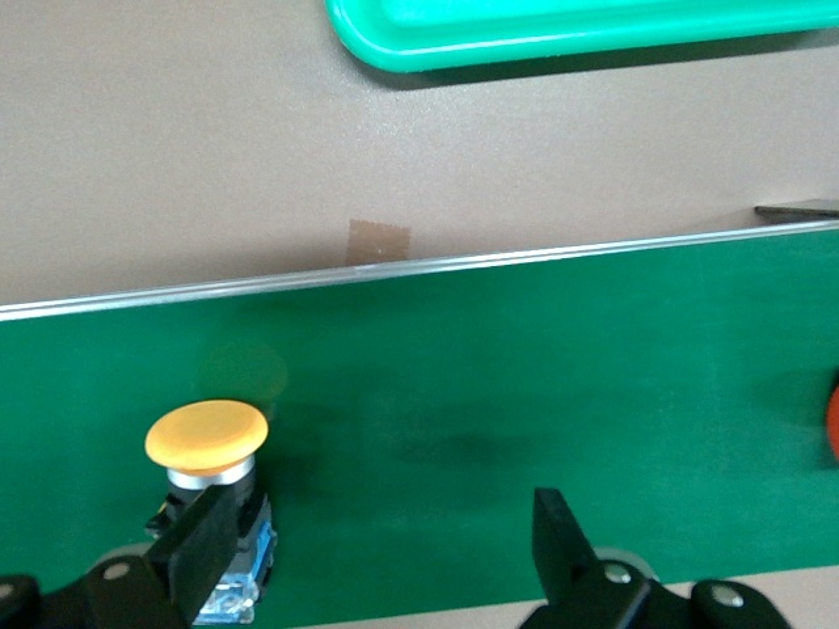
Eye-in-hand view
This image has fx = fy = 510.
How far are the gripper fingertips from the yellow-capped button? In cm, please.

6.8 cm.

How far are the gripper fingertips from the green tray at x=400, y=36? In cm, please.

18.2 cm.

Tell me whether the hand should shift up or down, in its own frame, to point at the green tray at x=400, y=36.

Up.

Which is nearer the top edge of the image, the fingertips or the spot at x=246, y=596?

The fingertips.

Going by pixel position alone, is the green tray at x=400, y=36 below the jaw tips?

No.

